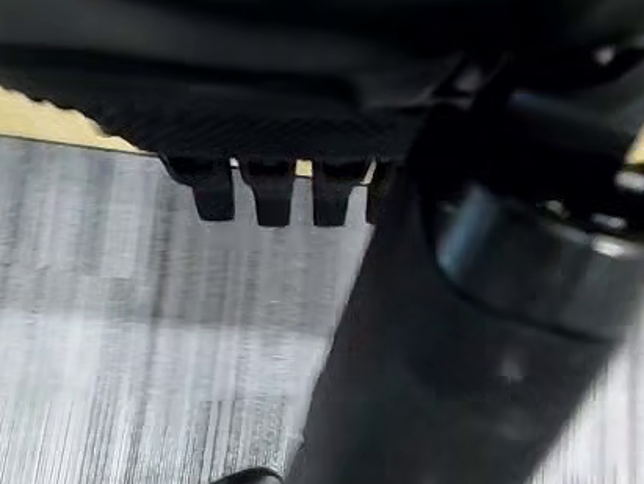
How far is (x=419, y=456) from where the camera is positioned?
6.4cm

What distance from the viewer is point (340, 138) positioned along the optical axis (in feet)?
0.253

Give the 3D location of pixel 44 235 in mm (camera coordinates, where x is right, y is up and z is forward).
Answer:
(-349, 8, 596)

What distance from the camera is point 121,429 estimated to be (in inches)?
21.68

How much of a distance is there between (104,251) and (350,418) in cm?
60.2

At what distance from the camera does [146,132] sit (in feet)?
0.253

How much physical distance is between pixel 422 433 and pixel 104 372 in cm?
59.0

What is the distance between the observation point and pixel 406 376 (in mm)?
62

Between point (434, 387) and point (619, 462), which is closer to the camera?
point (434, 387)

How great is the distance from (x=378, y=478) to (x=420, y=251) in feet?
0.117

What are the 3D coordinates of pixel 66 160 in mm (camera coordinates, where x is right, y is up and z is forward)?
(-330, 104, 623)

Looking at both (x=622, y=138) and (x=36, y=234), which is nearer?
(x=622, y=138)

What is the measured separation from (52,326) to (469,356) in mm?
626

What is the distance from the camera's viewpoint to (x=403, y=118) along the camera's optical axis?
0.069 meters

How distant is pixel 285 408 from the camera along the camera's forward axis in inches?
22.97

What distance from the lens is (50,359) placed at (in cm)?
56.0

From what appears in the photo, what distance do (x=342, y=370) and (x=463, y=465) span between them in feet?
0.069

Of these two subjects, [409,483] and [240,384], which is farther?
[240,384]

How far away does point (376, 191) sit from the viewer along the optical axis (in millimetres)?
120

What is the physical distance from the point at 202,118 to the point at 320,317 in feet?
1.834

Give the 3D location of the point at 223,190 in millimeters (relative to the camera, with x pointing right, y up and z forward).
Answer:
(-27, 14, 132)
